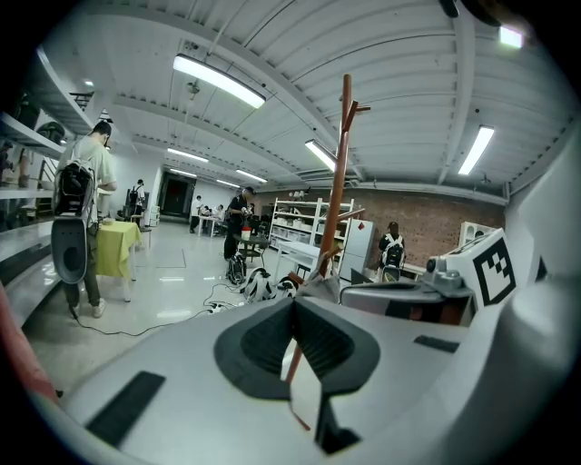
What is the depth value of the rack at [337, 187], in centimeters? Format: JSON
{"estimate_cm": 35.5}

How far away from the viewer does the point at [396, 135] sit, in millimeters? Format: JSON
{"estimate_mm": 1623}

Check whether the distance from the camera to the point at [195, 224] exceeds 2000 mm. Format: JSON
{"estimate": true}

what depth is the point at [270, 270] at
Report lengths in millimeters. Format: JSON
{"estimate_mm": 2775}

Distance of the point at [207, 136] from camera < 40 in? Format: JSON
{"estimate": false}

